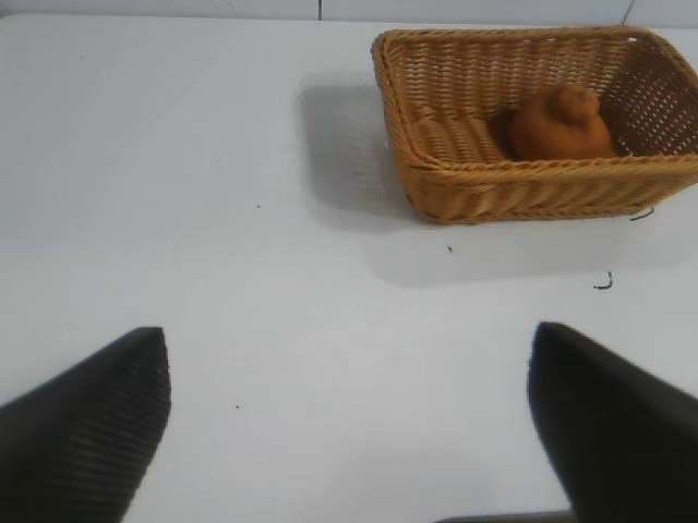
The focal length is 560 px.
The range from the camera to the orange at (560, 123) is 18.9 inches.
The range from the camera to the basket at (514, 192) is 16.8 inches.
The range from the camera to the surface at (74, 469) is 3.4 inches.
The range from the camera to the surface at (675, 323) is 17.1 inches.
